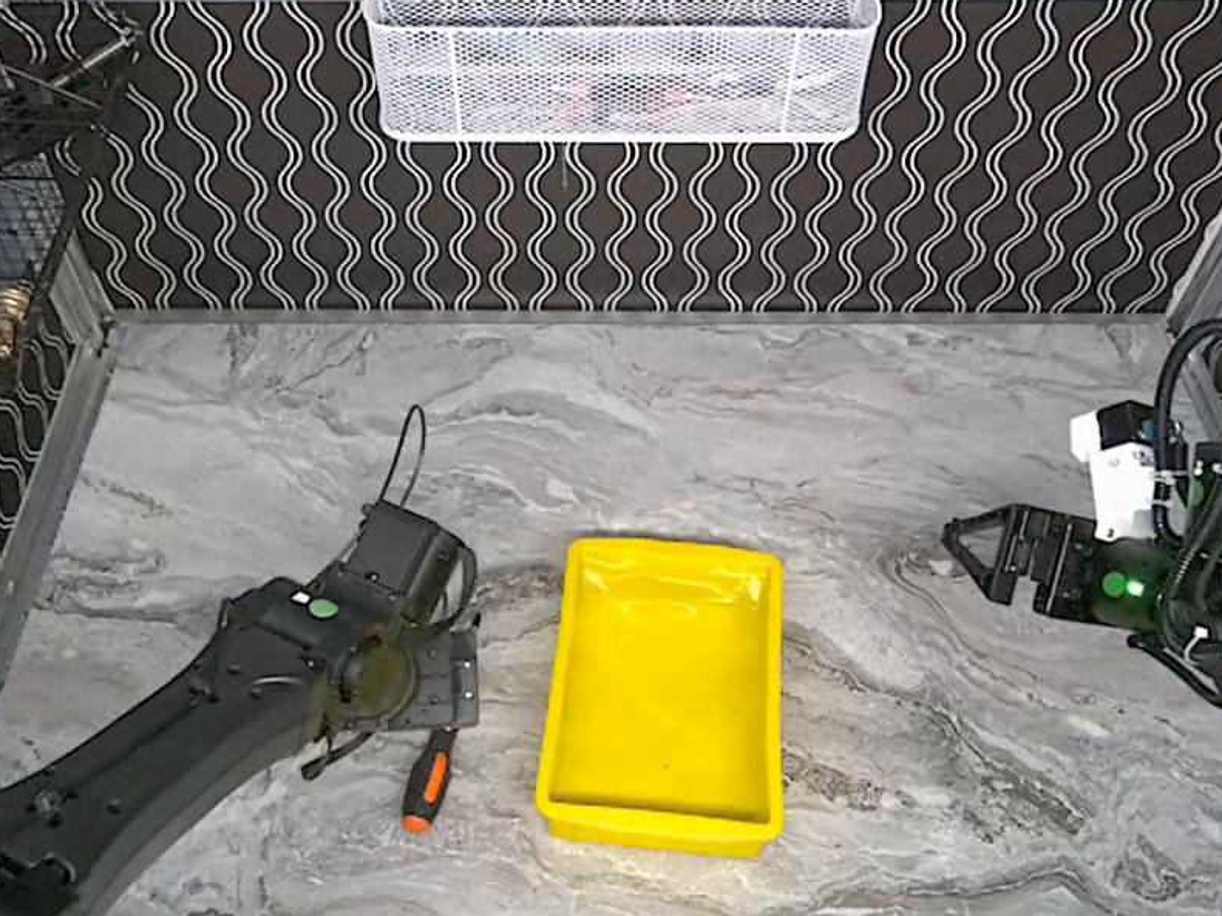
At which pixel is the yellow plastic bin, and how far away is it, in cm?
(661, 725), 93.2 cm
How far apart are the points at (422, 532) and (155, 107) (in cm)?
61.7
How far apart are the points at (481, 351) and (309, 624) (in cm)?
61.8
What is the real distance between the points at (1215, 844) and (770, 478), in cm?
46.6
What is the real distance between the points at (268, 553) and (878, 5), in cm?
69.4
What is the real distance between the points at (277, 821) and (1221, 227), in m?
1.056
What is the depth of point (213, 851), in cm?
87.8
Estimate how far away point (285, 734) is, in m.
0.577
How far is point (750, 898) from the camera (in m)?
0.857
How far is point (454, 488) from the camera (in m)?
1.091
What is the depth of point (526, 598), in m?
1.016
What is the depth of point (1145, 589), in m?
0.698
